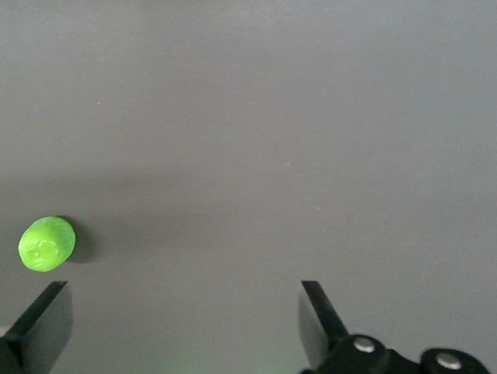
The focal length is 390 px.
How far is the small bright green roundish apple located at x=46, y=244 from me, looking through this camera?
55.3 centimeters
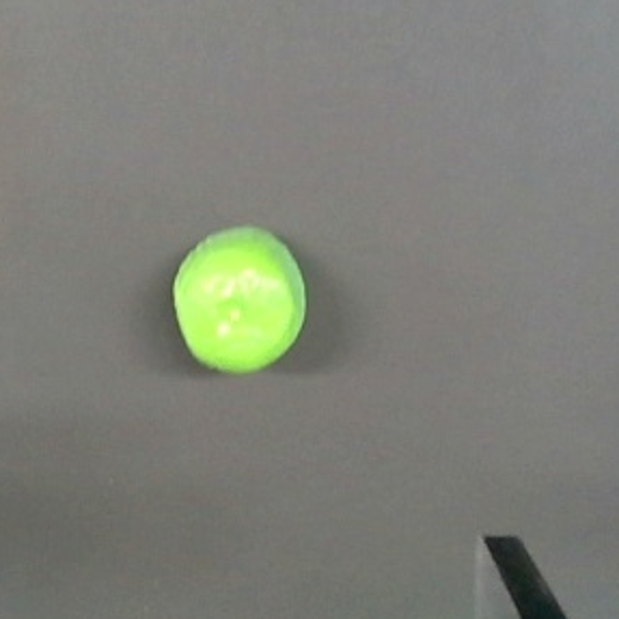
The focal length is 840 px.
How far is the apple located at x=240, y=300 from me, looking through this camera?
42.2 centimeters
